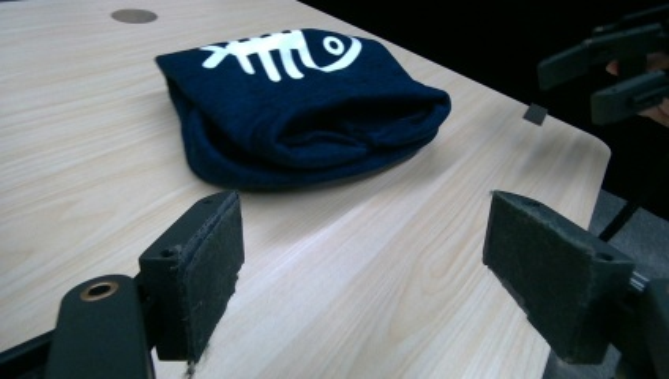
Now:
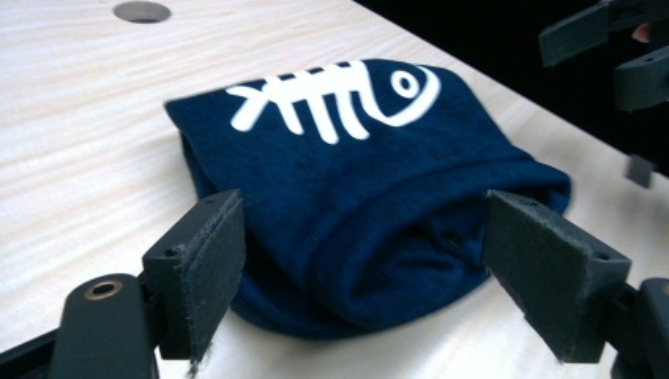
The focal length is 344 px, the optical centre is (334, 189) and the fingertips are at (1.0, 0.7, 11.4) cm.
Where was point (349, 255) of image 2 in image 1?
[277, 122]
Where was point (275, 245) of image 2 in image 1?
[230, 128]
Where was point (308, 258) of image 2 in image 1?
[252, 131]
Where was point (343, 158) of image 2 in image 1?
[284, 89]
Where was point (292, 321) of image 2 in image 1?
[243, 169]
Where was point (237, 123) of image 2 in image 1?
[206, 65]
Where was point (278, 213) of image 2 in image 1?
[234, 110]
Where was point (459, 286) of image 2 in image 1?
[363, 157]
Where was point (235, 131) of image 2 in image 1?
[205, 69]
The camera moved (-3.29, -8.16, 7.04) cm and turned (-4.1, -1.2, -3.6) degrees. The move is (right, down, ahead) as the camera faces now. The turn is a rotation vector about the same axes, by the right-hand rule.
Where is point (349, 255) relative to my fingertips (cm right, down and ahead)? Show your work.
Same point in image 1: (277, 122)
Lens distortion: small
Corrected for the turn = (277, 122) rotated by (4.1, 1.2, 3.6) degrees = (289, 93)
Disparity in y = 93 − 255 = -162 px
Pixels from centre = 93 − 189 = -96 px
Depth = (focal length × move down − pixels from centre × move ahead) / disparity = (344 × (-8.16) − (-96) × 7.04) / (-162) = (-2807.04 − (-675.84)) / (-162) = -2131.2 / (-162) = 13.2 cm
Right of the camera = (x − centre x) × depth / focal length = (349 − 334) × 13.2 / 344 = 0.6 cm
Down from the camera = (y − centre y) × depth / focal length = (255 − 189) × 13.2 / 344 = 2.5 cm
From the fingertips = (right, down, depth) − fingertips = (0.6, 2.5, 13.2) − (1.0, 0.7, 11.4) = (-0.4, 1.8, 1.8) cm
Between the fingers? no
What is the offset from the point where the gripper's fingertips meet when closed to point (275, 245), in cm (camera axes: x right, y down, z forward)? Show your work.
Same point in image 1: (230, 128)
Lens distortion: small
Corrected for the turn = (230, 128) rotated by (4.1, 1.2, 3.6) degrees = (241, 96)
Disparity in y = 96 − 245 = -149 px
Pixels from centre = 96 − 189 = -93 px
Depth = (focal length × move down − pixels from centre × move ahead) / disparity = (344 × (-8.16) − (-93) × 7.04) / (-149) = (-2807.04 − (-654.72)) / (-149) = -2152.32 / (-149) = 14.4 cm
Right of the camera = (x − centre x) × depth / focal length = (275 − 334) × 14.4 / 344 = -2.5 cm
Down from the camera = (y − centre y) × depth / focal length = (245 − 189) × 14.4 / 344 = 2.3 cm
From the fingertips = (right, down, depth) − fingertips = (-2.5, 2.3, 14.4) − (1.0, 0.7, 11.4) = (-3.5, 1.6, 3.0) cm
Between the fingers? no
